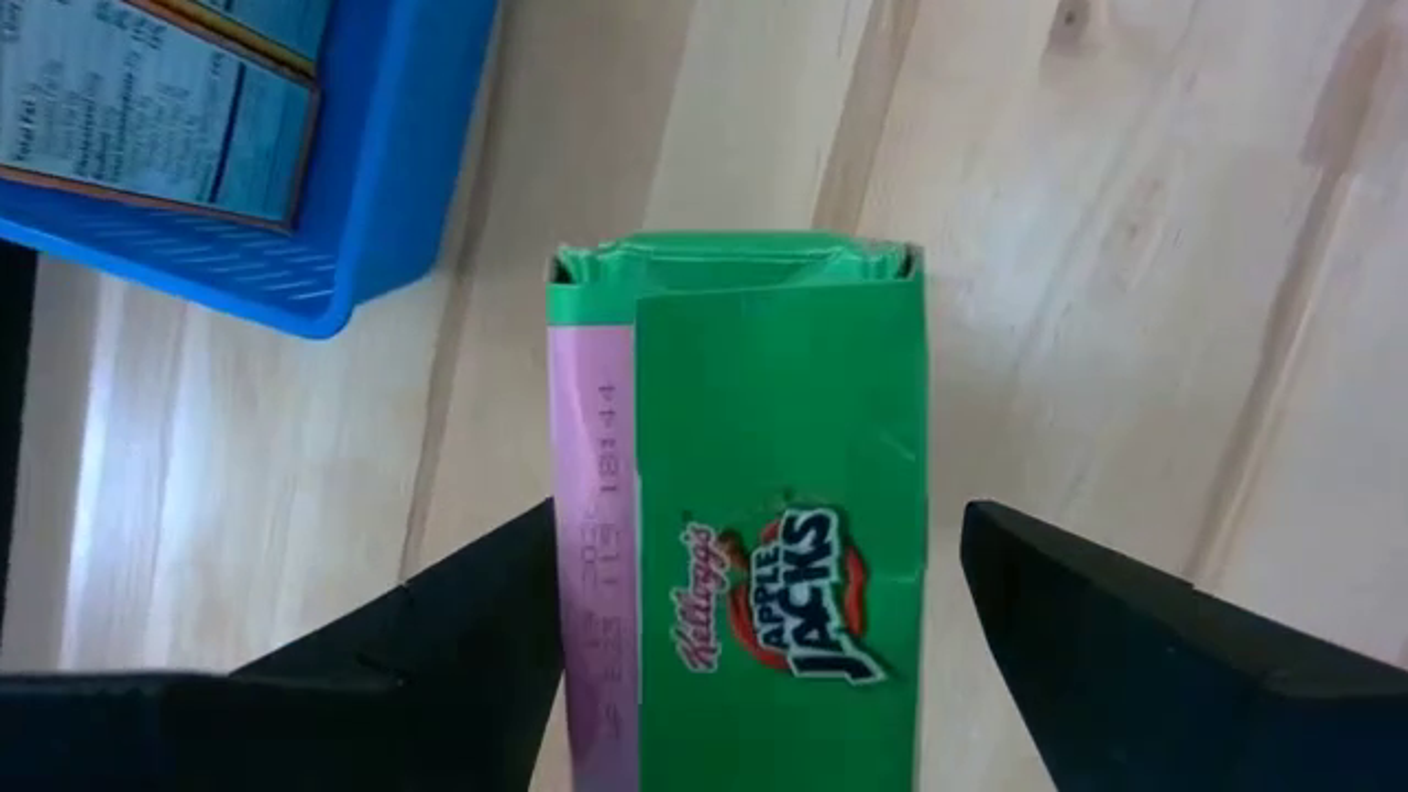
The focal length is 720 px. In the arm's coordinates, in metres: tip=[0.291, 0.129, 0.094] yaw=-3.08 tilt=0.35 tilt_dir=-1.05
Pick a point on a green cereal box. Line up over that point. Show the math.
Green cereal box: at (738, 548)
Going straight down, the gripper lands at: (776, 526)
Gap right in the picture ≈ -0.002 m
Gap up in the picture ≈ 0.006 m (measured parallel to the ground, though from here the point appears below the landing spot)
Picture right, in the arm's axes = (cos(yaw), sin(yaw)) = (cos(-3.08), sin(-3.08)) = (-0.998, -0.062)
Picture up, in the arm's axes = (-sin(yaw), cos(yaw)) = (0.062, -0.998)
Move = gap right × picture right + gap up × picture up = -0.002 × (-0.998, -0.062) + 0.006 × (0.062, -0.998) = (0.002, -0.006) m
Goal = tip + move = (0.291, 0.129) + (0.002, -0.006) = (0.293, 0.123) m
Length of the move = √(0.002² + (-0.006)²) = 0.006 m
Lined up already (within 0.02 m)? 0.006 < 0.02, so yes
